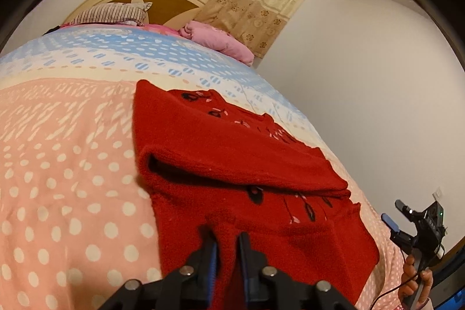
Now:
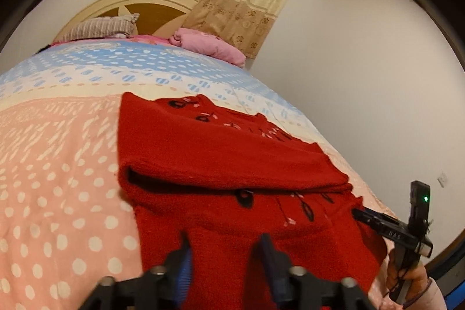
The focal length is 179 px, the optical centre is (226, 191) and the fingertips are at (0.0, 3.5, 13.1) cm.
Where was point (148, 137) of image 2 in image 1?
[167, 127]
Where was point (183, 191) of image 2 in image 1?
[200, 183]
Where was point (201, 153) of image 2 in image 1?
[218, 147]
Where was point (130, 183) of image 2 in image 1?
[150, 171]
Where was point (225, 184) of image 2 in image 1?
[240, 180]
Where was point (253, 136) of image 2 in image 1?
[263, 136]
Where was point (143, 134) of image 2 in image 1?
[162, 123]
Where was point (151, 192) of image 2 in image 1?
[171, 181]
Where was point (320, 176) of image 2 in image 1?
[322, 180]
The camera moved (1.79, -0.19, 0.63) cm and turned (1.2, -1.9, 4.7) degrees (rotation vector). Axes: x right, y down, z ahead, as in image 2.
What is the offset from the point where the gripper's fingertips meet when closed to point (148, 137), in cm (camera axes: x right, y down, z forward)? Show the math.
In image 1: (167, 127)
Lens distortion: too large to triangulate
Estimated depth ≈ 14.7 cm
Right of the camera ≈ -7.1 cm
Down from the camera ≈ -4.9 cm
From the fingertips = (right, down, depth) - fingertips = (-7.1, -4.9, 14.7) - (0.0, 3.5, 13.1) = (-7.1, -8.4, 1.6) cm
If I closed now, would that point be between the fingertips? no
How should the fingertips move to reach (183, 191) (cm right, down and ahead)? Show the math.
In image 1: (200, 183)
Lens distortion: small
With the camera's turn undone = (200, 183) rotated by (-1.2, 1.9, -4.7) degrees = (206, 189)
Disparity in x = 206 - 183 = 23 px
Pixels from centre = 206 - 226 = -20 px
Depth = (focal length * move right - pixels from centre * move ahead) / disparity = (179 * 1.79 - (-20) * 0.63) / 23 = (320.41 - (-12.6)) / 23 = 333.01 / 23 = 14.5 cm
Right of the camera = (x - centre x) * depth / focal length = (183 - 226) * 14.5 / 179 = -3.5 cm
Down from the camera = (y - centre y) * depth / focal length = (191 - 191) * 14.5 / 179 = 0.0 cm
From the fingertips = (right, down, depth) - fingertips = (-3.5, 0.0, 14.5) - (0.0, 3.5, 13.1) = (-3.5, -3.5, 1.4) cm
If I closed now, would that point be between the fingertips? no
